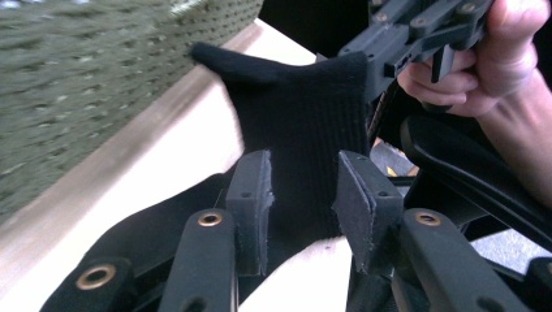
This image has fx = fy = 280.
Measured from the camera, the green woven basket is 129 millimeters away.
